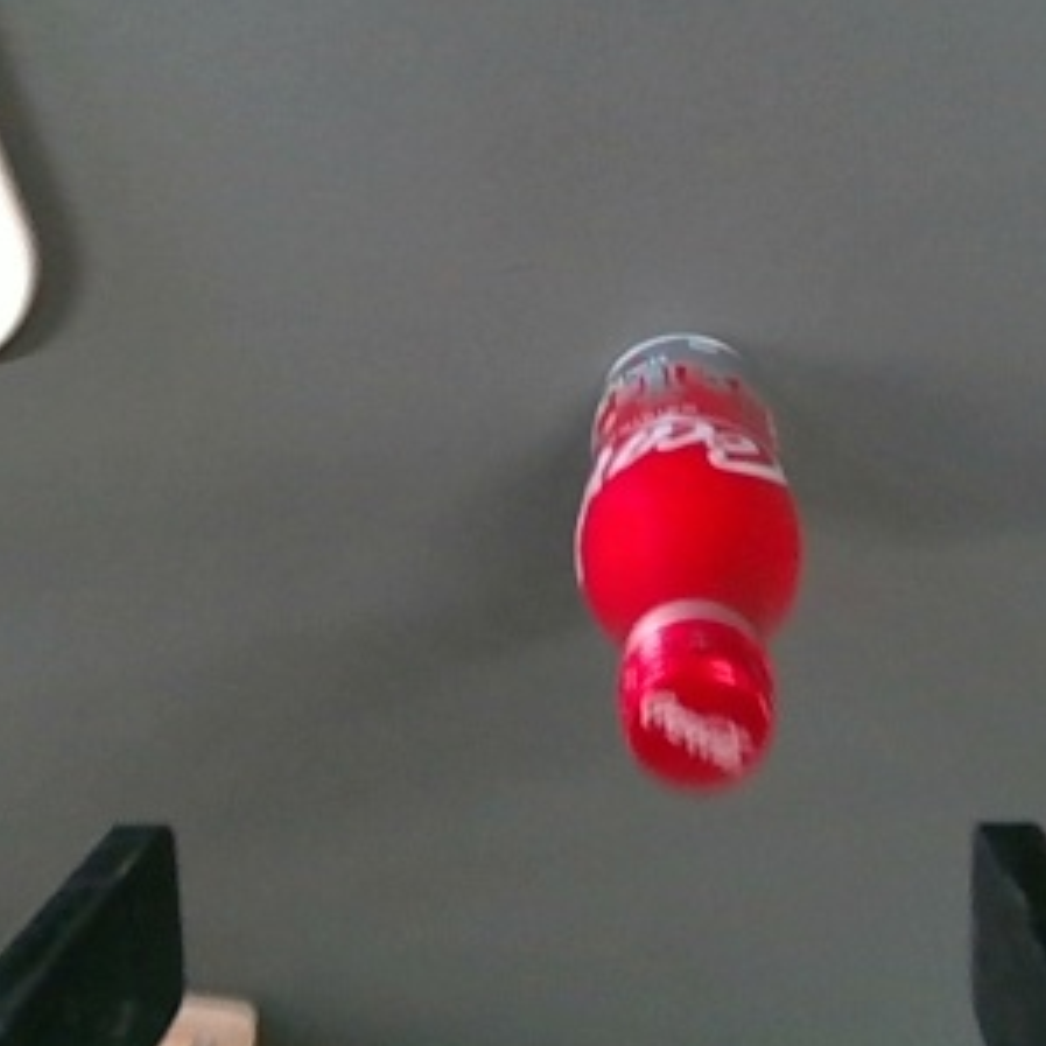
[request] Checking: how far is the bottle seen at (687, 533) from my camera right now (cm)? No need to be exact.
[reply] The range from the camera to the bottle seen at (687, 533) is 26 centimetres.
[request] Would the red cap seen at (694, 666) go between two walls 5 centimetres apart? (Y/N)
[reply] Y
